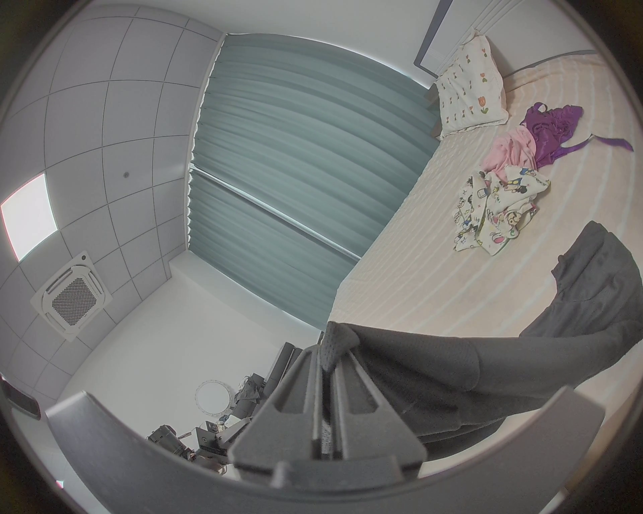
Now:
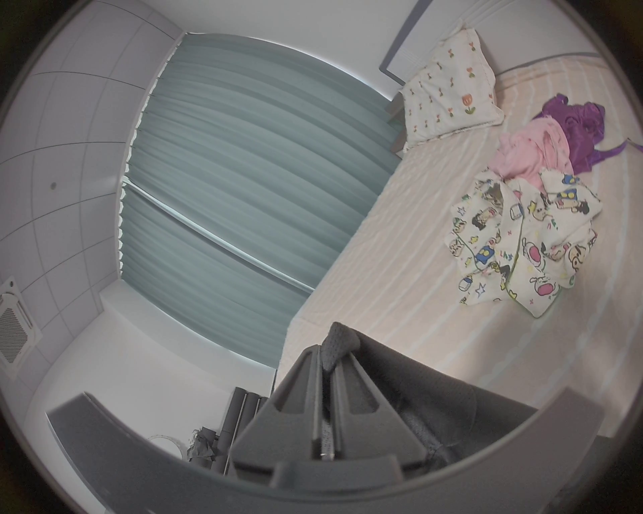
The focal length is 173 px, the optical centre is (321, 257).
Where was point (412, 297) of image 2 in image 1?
[429, 250]
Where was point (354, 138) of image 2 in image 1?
[397, 125]
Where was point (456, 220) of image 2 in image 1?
[460, 199]
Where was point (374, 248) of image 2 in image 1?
[410, 220]
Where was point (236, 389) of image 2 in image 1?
[286, 344]
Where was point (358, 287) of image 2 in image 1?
[396, 249]
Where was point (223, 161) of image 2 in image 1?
[283, 148]
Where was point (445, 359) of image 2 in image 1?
[441, 282]
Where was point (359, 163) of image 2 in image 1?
[402, 147]
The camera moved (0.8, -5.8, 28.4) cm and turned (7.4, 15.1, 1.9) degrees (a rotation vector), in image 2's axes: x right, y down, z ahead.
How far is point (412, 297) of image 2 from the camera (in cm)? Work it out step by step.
Same point in image 1: (429, 250)
Lens distortion: too large to triangulate
Estimated depth ≈ 42.5 cm
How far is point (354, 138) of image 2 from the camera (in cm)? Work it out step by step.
Same point in image 1: (397, 125)
Lens distortion: too large to triangulate
Estimated depth ≈ 118.9 cm
